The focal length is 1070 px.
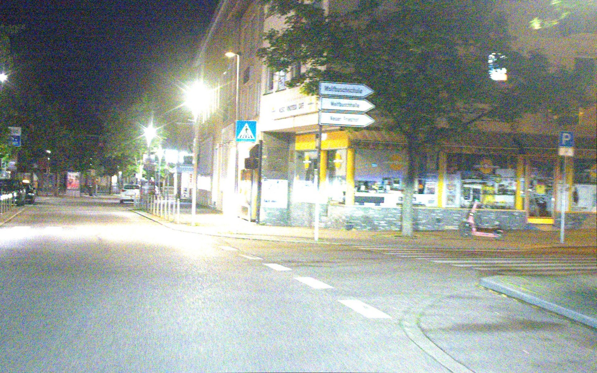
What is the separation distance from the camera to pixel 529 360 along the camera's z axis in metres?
8.57

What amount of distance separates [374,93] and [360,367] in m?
18.8

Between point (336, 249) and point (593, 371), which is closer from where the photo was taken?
point (593, 371)

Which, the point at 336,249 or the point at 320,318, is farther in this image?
the point at 336,249

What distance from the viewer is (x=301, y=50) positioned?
28.0 m

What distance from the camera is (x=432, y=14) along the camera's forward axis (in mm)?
28091

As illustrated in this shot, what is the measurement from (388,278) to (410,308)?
354cm

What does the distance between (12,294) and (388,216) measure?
834 inches

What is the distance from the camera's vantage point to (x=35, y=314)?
11.1m

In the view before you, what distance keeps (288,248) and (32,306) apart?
38.2 ft

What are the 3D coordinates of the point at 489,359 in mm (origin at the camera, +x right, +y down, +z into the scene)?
(1552, 1412, 8576)

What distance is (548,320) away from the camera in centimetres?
1108

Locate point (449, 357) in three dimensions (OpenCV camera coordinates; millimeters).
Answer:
(1233, 1403, 8584)

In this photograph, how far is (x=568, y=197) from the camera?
34.6 meters

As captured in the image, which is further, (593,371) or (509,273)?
(509,273)

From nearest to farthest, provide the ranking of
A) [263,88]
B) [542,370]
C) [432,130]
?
[542,370] → [432,130] → [263,88]

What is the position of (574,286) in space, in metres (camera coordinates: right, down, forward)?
(3.54, 1.31, 13.54)

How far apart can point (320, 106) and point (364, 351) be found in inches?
933

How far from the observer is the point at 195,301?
12257mm

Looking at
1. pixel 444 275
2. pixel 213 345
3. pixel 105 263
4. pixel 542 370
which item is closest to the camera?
pixel 542 370

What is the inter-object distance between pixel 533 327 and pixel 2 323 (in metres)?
5.28

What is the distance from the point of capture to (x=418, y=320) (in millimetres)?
10860

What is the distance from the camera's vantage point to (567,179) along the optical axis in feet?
113
